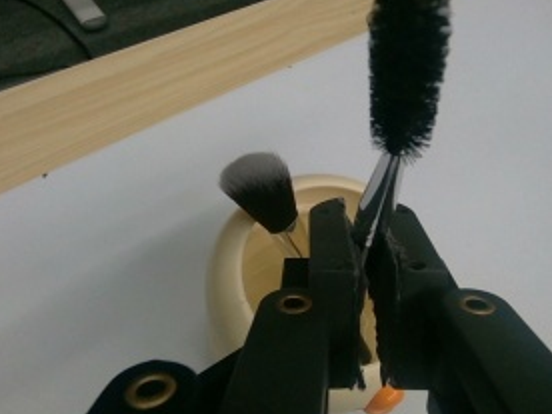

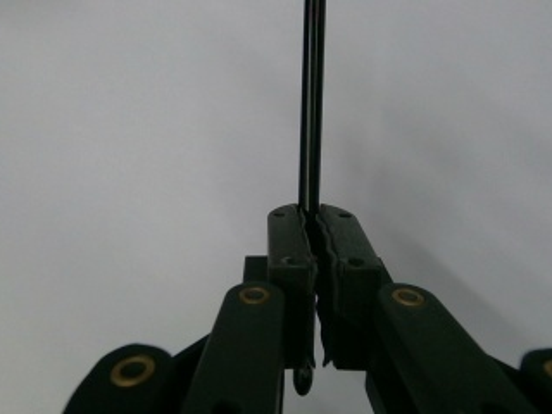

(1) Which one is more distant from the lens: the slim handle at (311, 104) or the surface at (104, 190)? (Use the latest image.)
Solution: surface at (104, 190)
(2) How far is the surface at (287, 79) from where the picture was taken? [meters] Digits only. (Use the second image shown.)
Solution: 0.178
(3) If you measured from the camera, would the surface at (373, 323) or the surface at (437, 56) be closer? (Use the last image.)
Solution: surface at (373, 323)
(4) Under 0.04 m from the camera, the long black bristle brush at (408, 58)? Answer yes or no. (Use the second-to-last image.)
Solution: No
